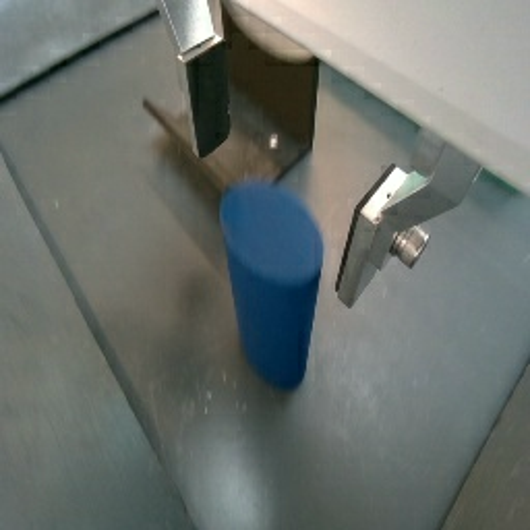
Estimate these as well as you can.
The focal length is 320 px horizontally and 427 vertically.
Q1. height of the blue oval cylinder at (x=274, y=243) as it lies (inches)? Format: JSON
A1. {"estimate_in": 4.0}

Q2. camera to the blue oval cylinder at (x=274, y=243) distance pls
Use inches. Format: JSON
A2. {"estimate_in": 5.5}

